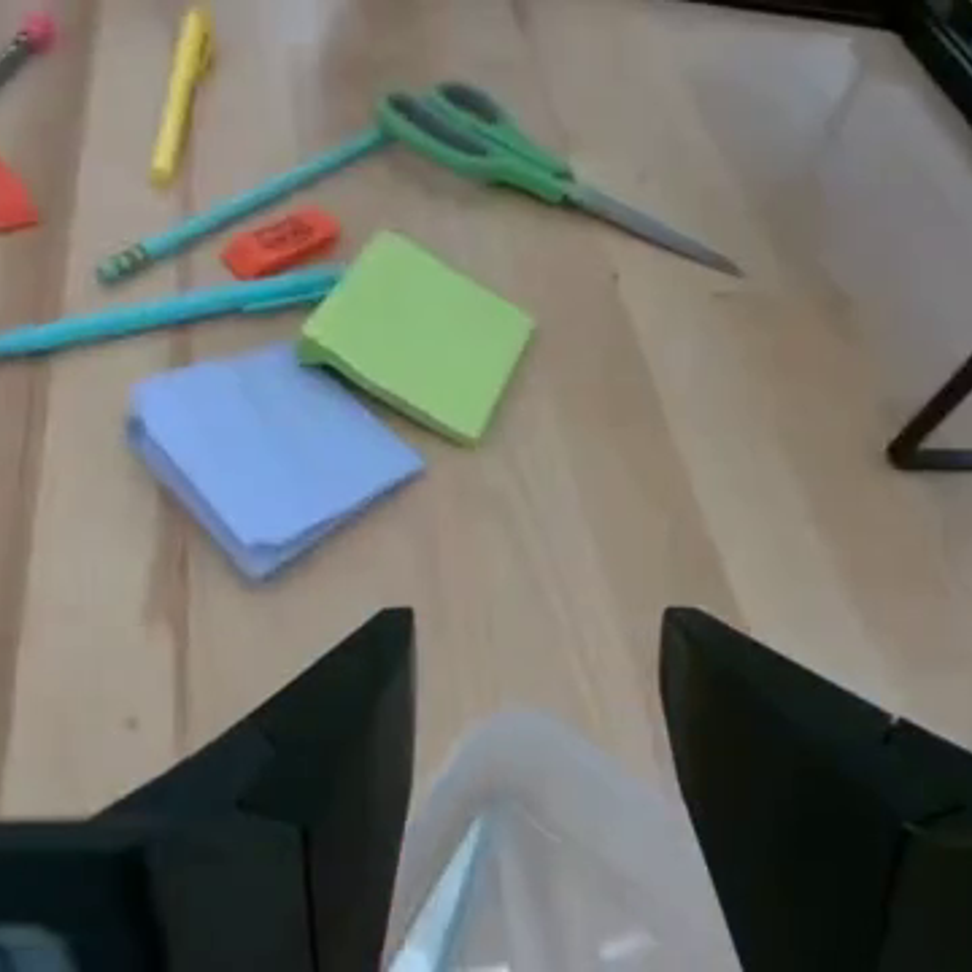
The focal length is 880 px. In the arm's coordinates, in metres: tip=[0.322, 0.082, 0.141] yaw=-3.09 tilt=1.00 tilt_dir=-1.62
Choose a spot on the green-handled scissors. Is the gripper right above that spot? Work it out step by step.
Green-handled scissors: at (452, 122)
Spot straight below the gripper: (398, 896)
Offset right in the image ≈ 0.010 m
Offset up in the image ≈ 0.344 m
Image right, in the arm's axes = (cos(yaw), sin(yaw)) = (cos(-3.09), sin(-3.09)) = (-0.999, -0.052)
Image up, in the arm's axes = (-sin(yaw), cos(yaw)) = (0.052, -0.999)
Move = offset right × image right + offset up × image up = 0.010 × (-0.999, -0.052) + 0.344 × (0.052, -0.999) = (0.008, -0.344) m
New position = tip + move = (0.322, 0.082) + (0.008, -0.344) = (0.330, -0.262) m
Length of the move = √(0.008² + (-0.344)²) = 0.344 m
Lined up (within 0.02 m)? 0.344 ≥ 0.02, so no
